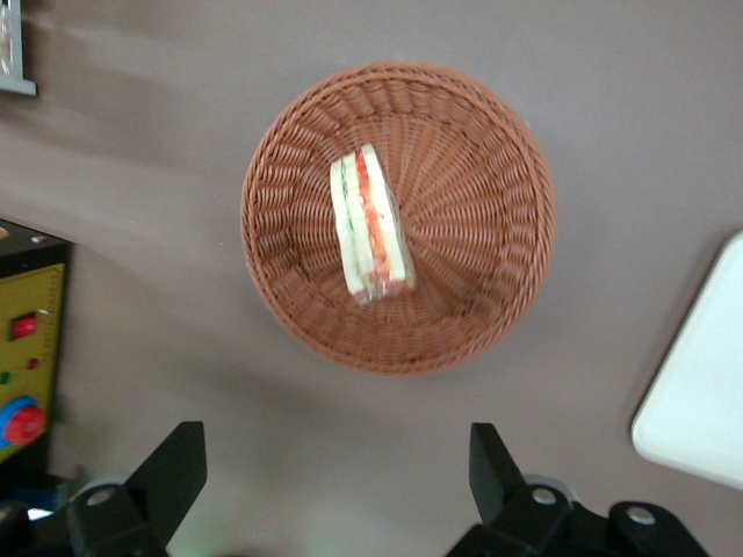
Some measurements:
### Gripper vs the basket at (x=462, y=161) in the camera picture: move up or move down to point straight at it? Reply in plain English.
Camera frame says up.

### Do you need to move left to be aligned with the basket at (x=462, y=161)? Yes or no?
No

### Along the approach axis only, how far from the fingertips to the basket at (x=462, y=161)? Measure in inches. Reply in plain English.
Still 11.9 inches.

